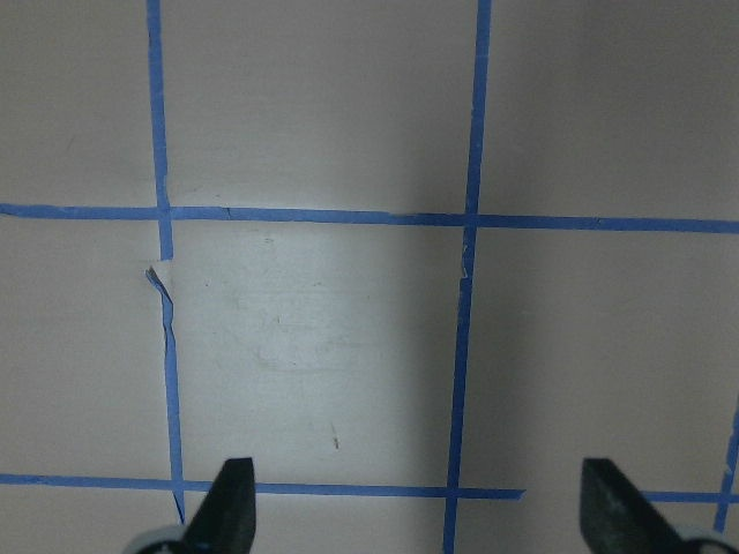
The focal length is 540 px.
Input: Say the depth of pixel (718, 122). Measure in centimeters. Tell me briefly.
Output: Seen from the camera, pixel (718, 122) lies at a depth of 40.7 cm.
Input: Camera distance of pixel (58, 142)? Measure in centimeters. Tell me briefly.
Output: The distance between the lens and pixel (58, 142) is 41.2 cm.
Input: Distance of pixel (42, 293) from the lens? Measure in centimeters. Tell me briefly.
Output: The z-distance from the camera to pixel (42, 293) is 43.6 cm.
Input: What depth would a depth sensor at the camera report for pixel (219, 481)? Measure in centimeters. Tell me briefly.
Output: The range from the camera to pixel (219, 481) is 13.0 cm.
Input: what depth is pixel (262, 229) at
Measure in centimeters. Tell me briefly.
Output: From where the picture was taken, pixel (262, 229) is about 42.5 cm away.
Input: what is distance of pixel (437, 492) to the camera
Measure in centimeters. Tell me briefly.
Output: The distance from the camera to pixel (437, 492) is 47.2 cm.
